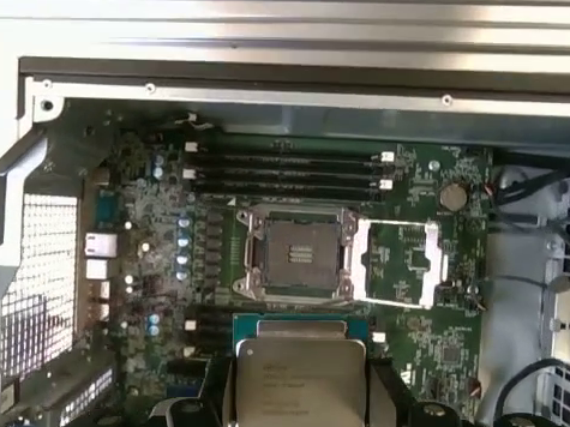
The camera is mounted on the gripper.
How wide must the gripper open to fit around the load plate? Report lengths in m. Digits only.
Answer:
0.069
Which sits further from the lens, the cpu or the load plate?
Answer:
load plate
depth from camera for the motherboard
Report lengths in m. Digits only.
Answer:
0.372
